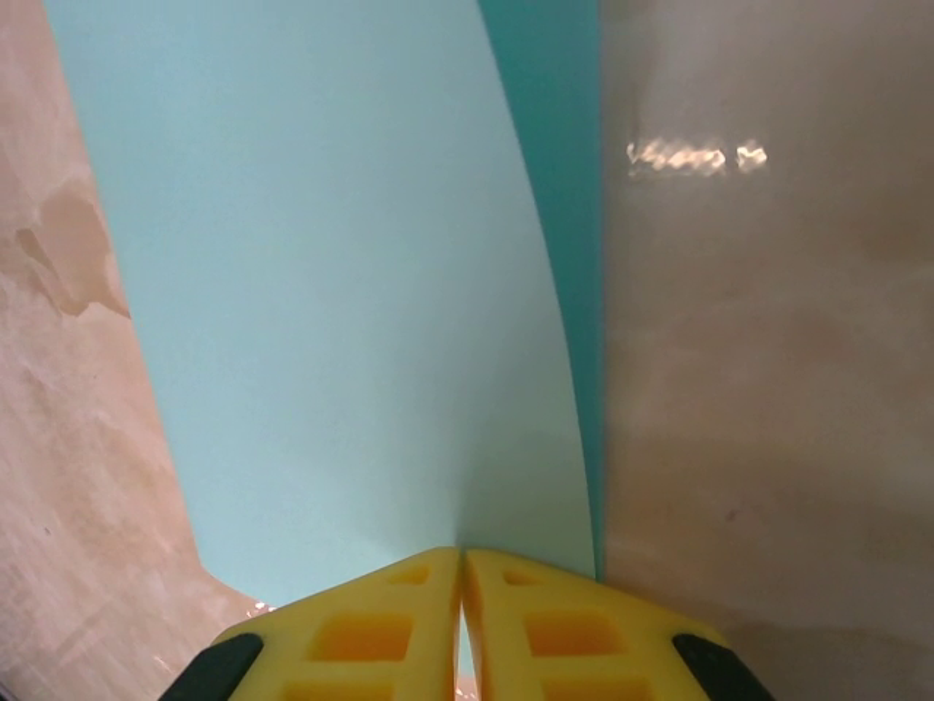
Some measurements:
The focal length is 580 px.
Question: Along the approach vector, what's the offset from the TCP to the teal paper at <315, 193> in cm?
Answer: 1.3

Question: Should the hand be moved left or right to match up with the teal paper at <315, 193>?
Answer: left

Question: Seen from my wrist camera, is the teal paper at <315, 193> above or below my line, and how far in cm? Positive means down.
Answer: -5.8

